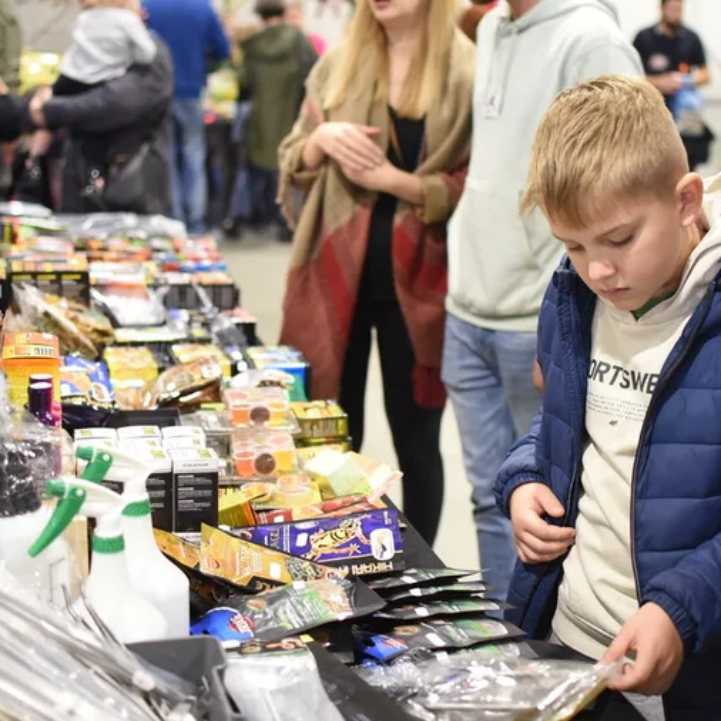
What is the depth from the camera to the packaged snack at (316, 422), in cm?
248.6
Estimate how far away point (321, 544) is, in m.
1.877
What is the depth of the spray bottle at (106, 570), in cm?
137.9
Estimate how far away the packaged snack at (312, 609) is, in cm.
162.1
